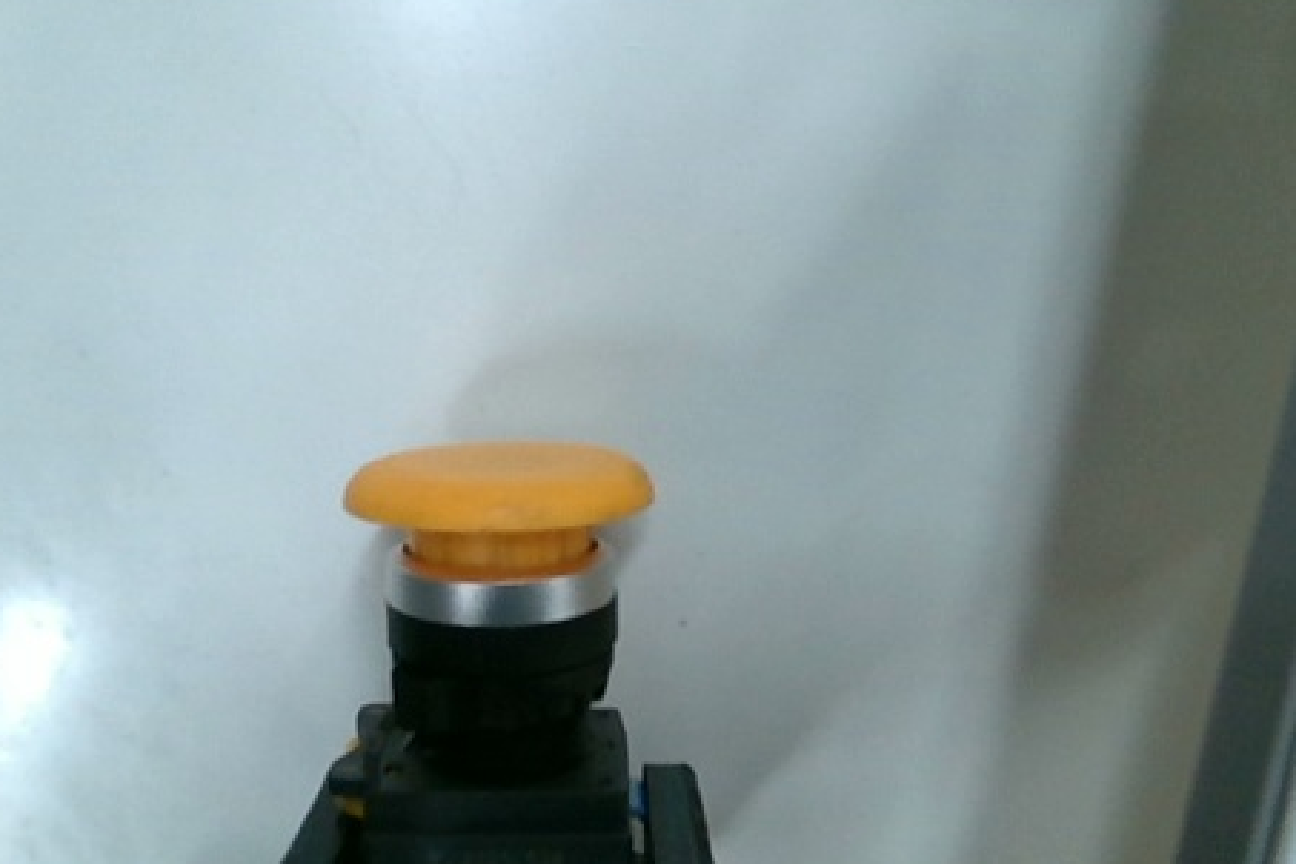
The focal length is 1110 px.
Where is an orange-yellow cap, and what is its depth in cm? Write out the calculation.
Position in the image: (476, 507)
Edges: (359, 516), (651, 502)
Span in pixels = √((651 - 359)² + (516 - 502)²) = 292 px
Physical span ≈ 3.9 cm
Depth = focal length · physical span / span in pixels = 1110 · 3.9 / 292 = 14.8 cm
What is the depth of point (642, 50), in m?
0.19
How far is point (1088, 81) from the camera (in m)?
0.19
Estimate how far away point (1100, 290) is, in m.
0.19
